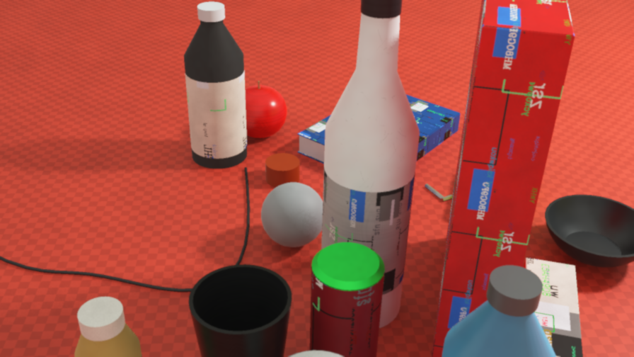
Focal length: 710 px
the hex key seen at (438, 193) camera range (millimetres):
826
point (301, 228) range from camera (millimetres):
705
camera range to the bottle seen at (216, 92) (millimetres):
815
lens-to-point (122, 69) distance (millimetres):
1113
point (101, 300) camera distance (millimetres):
495
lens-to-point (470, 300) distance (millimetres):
542
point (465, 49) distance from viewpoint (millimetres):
1213
